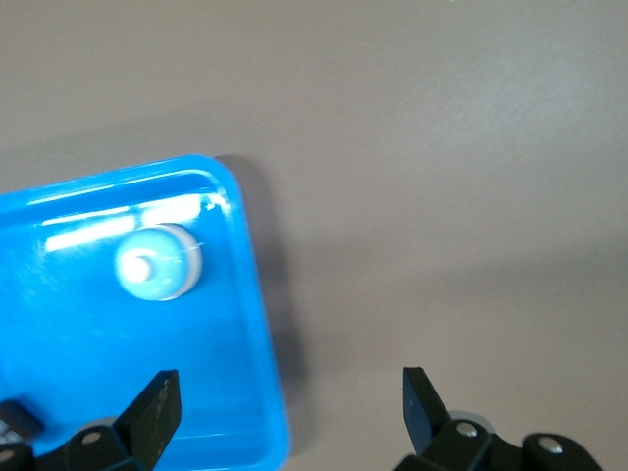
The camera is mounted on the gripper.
What advance is still needed to bring the fingertips level with the glossy blue tray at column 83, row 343, in inches?
=> 6.9 in
From the wrist camera view, is the glossy blue tray on the gripper's left side? Return a boolean.
=> true
